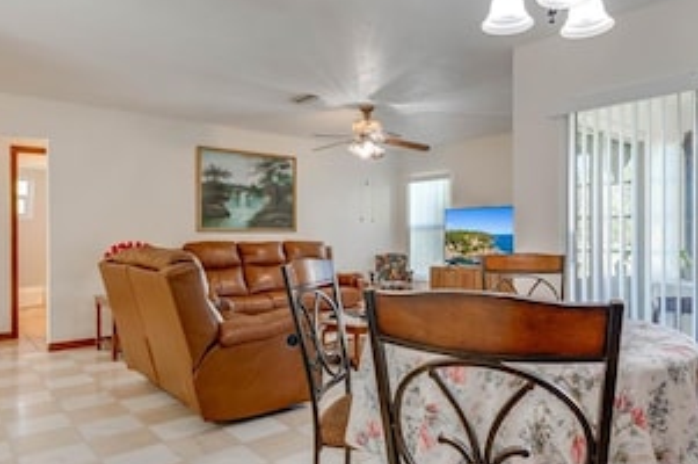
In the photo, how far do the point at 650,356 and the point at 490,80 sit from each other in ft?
10.9

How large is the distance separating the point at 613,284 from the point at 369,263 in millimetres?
4701

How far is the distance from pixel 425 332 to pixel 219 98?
177 inches

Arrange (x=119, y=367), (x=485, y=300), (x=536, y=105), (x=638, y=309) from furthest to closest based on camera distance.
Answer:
1. (x=119, y=367)
2. (x=536, y=105)
3. (x=638, y=309)
4. (x=485, y=300)

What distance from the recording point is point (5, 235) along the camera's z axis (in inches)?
232

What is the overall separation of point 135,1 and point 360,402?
258 centimetres

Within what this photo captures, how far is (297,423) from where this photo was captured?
3196 millimetres

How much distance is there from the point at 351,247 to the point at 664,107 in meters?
4.93

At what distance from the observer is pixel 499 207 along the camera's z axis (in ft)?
19.9

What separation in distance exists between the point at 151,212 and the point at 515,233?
3.93m

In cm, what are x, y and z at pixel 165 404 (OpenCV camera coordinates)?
(-118, 114, 356)

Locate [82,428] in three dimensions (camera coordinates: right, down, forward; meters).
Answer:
(-1.52, 1.13, 3.15)

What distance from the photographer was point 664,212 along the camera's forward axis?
278 centimetres

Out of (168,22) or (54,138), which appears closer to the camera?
(168,22)

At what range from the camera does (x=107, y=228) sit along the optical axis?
5.51m

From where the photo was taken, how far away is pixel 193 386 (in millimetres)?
3076

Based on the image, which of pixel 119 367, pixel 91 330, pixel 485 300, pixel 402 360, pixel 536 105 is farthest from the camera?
pixel 91 330

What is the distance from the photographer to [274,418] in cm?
330

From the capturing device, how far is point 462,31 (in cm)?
326

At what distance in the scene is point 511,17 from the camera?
182 cm

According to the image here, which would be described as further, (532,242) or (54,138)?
(54,138)

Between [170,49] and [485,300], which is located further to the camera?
[170,49]

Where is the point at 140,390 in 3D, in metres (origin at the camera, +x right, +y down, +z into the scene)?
(-1.48, 1.15, 3.90)
